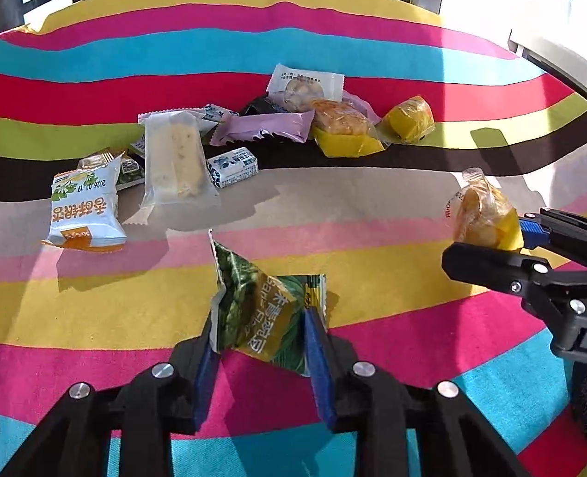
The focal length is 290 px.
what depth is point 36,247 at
13.6 centimeters.
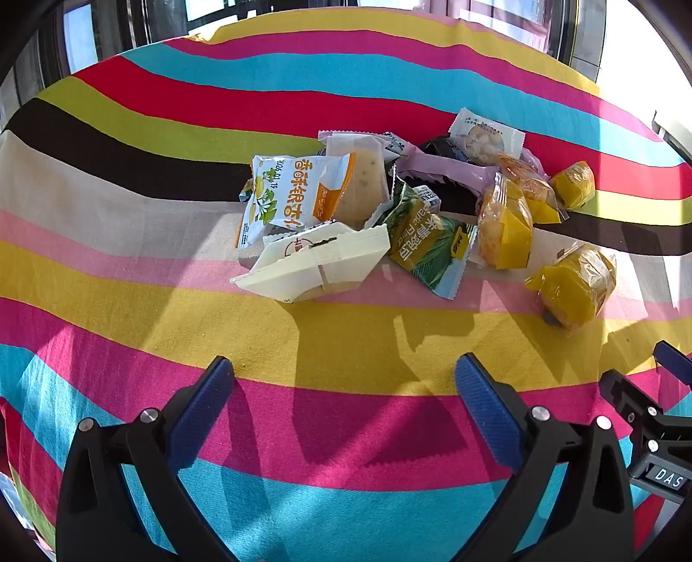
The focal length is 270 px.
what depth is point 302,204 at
13.5 centimeters.
